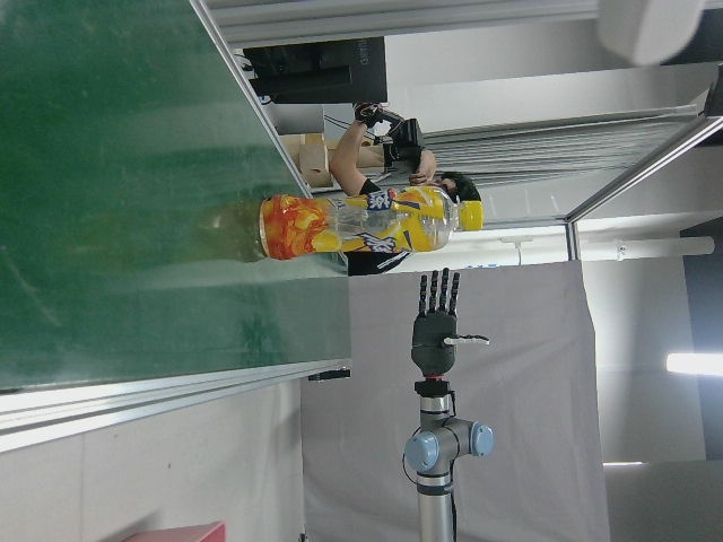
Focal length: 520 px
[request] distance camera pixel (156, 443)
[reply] 70.2 centimetres
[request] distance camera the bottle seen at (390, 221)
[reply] 55.7 centimetres
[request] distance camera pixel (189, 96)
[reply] 35.3 centimetres
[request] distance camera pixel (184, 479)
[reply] 77.7 centimetres
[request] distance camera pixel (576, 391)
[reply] 161.8 centimetres
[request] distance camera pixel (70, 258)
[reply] 21.1 centimetres
